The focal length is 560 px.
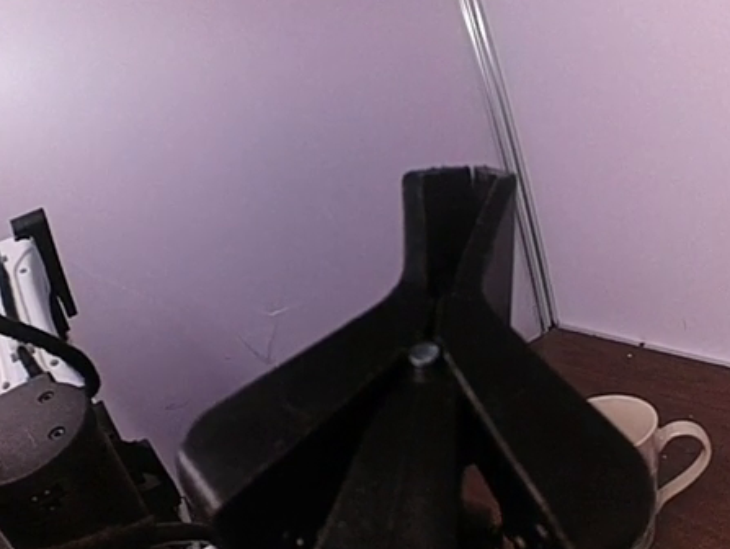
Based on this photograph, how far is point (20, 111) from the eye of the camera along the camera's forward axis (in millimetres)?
632

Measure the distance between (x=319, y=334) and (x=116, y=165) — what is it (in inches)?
15.38

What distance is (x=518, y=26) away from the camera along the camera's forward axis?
854 mm

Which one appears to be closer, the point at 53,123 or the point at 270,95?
the point at 53,123

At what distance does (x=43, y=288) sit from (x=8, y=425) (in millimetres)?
226

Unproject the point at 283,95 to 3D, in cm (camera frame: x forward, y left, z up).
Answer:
(79.2, 12.5, 26.4)

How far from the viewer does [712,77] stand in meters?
0.574

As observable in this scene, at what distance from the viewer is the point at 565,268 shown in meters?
0.950

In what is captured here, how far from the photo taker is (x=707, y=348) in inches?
27.62

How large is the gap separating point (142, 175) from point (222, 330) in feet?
0.810

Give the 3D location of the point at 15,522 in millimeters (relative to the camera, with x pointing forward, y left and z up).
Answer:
(145, 117, -77)

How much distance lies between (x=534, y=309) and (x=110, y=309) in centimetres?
74.5

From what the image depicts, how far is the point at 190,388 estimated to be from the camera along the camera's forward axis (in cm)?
76.7

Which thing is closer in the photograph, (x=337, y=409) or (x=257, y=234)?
(x=337, y=409)

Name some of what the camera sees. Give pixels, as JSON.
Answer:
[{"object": "white mug", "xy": [645, 437]}]

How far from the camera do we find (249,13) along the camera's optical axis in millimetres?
755

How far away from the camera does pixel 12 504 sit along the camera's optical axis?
142 mm

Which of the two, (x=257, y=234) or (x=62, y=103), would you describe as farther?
(x=257, y=234)
